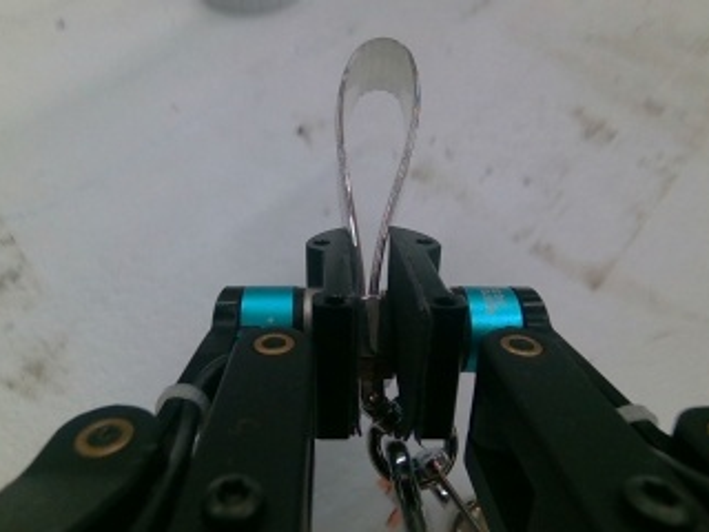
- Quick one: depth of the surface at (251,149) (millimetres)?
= 188
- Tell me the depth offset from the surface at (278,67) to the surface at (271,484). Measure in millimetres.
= -169
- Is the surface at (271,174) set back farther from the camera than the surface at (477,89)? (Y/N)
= N
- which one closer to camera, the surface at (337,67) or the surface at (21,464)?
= surface at (21,464)
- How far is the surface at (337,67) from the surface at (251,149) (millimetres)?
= 63
